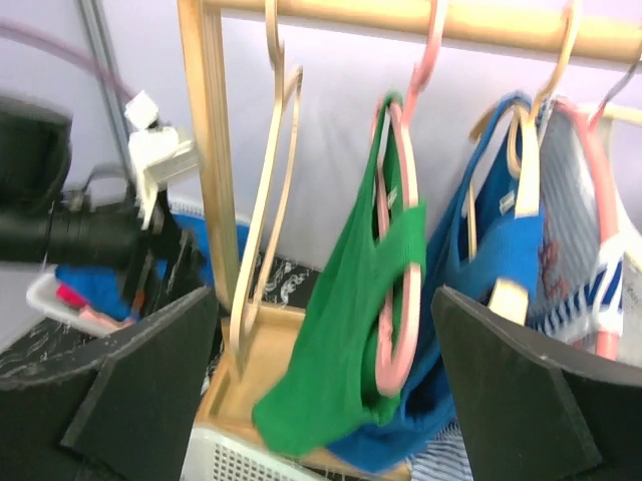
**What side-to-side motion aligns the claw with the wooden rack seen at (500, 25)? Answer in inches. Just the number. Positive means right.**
+5.2

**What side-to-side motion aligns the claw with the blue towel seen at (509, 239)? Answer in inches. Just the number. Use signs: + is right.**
+4.9

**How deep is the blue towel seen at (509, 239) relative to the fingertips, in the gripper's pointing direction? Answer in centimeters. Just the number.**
8.9

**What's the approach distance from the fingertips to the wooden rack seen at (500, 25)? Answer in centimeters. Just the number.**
22.4

